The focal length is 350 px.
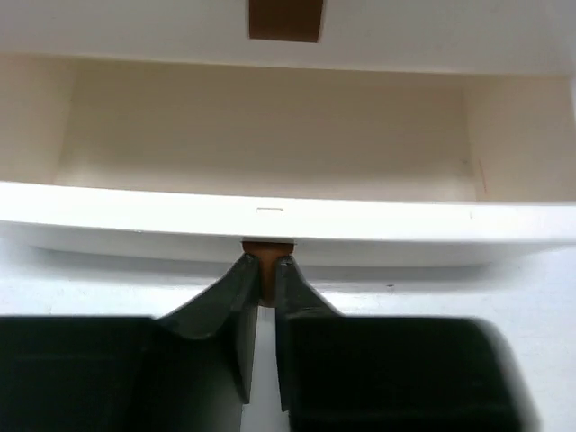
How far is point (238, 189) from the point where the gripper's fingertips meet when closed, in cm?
6.2

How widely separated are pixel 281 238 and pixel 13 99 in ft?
0.476

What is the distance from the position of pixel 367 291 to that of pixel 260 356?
0.065m

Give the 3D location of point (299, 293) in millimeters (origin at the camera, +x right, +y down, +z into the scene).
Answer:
(5, 20, 96)

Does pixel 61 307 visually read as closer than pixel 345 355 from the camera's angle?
No

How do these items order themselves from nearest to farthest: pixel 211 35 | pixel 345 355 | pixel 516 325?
pixel 345 355
pixel 211 35
pixel 516 325

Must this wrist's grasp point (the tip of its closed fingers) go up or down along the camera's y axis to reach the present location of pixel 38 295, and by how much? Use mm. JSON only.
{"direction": "down", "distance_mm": 22}

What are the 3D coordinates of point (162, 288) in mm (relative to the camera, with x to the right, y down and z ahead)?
(-62, 36, 183)

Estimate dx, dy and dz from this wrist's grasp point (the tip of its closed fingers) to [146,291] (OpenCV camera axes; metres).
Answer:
(-0.065, 0.020, 0.033)

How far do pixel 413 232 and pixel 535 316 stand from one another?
126 mm

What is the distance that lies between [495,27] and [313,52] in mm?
57

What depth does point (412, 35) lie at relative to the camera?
11.4 centimetres

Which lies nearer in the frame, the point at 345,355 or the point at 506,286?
the point at 345,355

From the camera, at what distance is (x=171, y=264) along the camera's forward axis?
186 millimetres

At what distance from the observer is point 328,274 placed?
0.189 metres

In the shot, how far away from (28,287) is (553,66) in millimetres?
252

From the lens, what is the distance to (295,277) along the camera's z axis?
0.362ft

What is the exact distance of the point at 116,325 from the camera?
0.034 meters

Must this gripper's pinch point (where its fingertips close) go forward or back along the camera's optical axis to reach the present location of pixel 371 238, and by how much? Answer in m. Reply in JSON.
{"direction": "back", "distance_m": 0.032}

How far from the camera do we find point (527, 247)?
13.6cm

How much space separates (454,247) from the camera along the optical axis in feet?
0.429

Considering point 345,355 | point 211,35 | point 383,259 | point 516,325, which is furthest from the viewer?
point 516,325

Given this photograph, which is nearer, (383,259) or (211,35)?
(211,35)

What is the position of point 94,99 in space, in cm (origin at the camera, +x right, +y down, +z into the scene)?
(-11.1, -7.1, 20.7)

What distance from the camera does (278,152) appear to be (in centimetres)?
20.4

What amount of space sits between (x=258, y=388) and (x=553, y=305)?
0.165 meters

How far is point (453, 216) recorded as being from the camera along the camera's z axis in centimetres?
12.0
